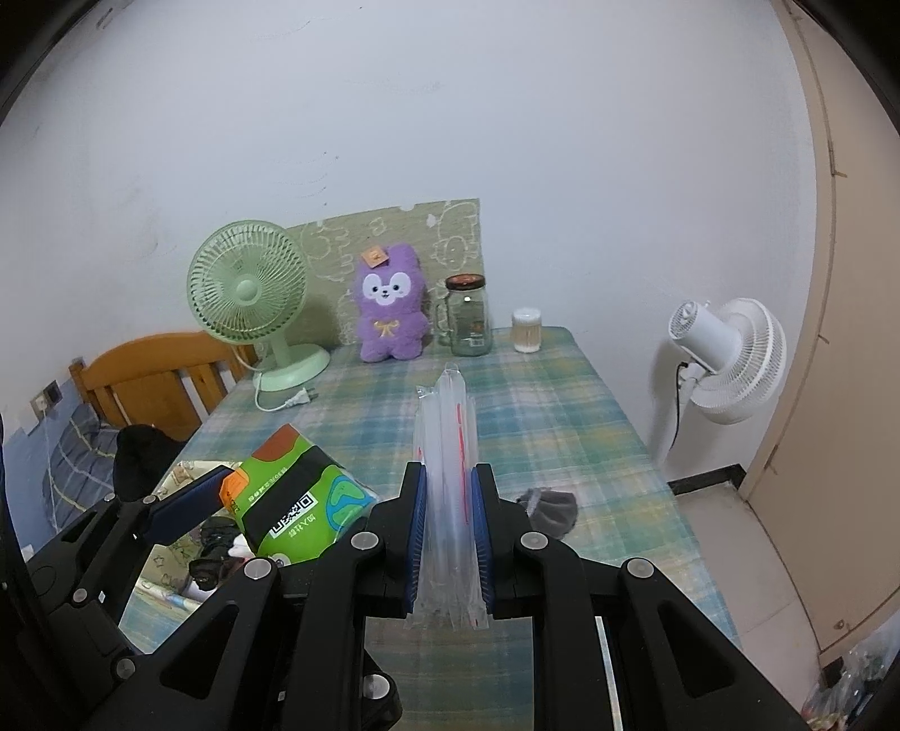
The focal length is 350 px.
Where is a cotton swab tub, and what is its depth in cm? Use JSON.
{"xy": [527, 329], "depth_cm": 60.4}
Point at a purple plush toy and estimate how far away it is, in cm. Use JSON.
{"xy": [388, 303], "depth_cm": 60.7}
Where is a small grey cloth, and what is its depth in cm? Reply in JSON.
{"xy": [548, 506], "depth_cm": 29.1}
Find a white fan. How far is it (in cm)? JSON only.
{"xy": [725, 360], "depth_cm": 53.7}
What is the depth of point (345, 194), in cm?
58.3
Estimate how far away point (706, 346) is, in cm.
54.1
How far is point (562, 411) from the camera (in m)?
0.463
